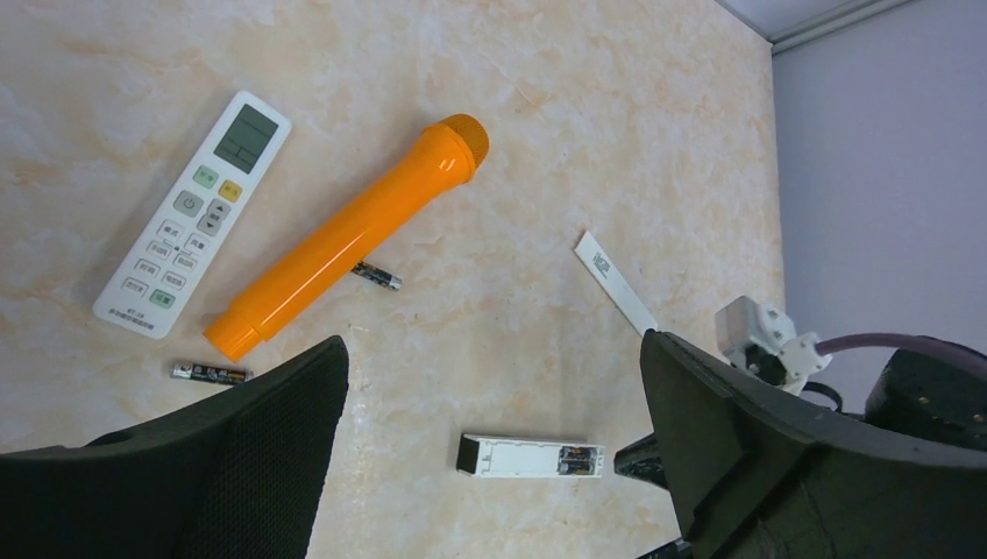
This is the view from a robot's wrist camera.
1. how big is the remote lengthwise
14.8 centimetres.
2. Where along the depth axis is the orange tube, counting from the camera?
35.4 centimetres.
3. What's the spatial distance between the orange tube at pixel [447, 154] and the remote at pixel [153, 284]?
19.4 centimetres.
